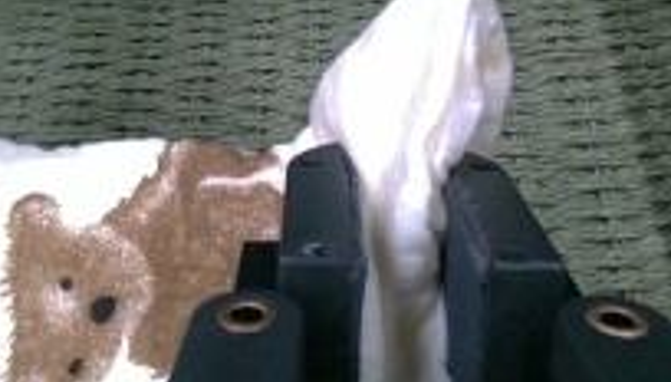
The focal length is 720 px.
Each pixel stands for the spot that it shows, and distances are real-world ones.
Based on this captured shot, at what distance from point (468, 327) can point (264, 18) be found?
259 mm

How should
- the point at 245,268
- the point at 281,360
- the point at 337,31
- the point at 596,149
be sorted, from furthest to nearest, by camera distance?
the point at 337,31
the point at 596,149
the point at 245,268
the point at 281,360

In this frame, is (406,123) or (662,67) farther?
(662,67)

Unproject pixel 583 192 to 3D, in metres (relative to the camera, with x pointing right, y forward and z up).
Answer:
(0.095, 0.276, 0.000)

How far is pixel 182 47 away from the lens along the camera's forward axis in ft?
1.013

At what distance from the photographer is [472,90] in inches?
3.81

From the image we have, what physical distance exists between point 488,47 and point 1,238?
76 millimetres

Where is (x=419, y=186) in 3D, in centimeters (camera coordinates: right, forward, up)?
(1.1, 9.1, 0.1)

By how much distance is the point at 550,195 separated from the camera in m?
0.276

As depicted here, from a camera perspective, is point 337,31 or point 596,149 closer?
point 596,149

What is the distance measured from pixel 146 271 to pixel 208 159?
0.72 inches

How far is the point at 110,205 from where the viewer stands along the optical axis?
10.2 centimetres

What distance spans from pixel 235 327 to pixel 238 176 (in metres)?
0.036

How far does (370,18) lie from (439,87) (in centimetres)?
23.0

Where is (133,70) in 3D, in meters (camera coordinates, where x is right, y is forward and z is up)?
(-0.087, 0.302, 0.052)

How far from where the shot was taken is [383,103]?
96mm

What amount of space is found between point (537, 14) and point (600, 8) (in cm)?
2.9

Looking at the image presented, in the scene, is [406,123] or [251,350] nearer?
[251,350]

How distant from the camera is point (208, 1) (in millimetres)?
322

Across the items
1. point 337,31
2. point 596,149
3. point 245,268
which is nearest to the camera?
point 245,268

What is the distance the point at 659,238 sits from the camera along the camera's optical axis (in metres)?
0.266

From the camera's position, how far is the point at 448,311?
8.7 centimetres

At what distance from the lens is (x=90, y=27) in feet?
1.030
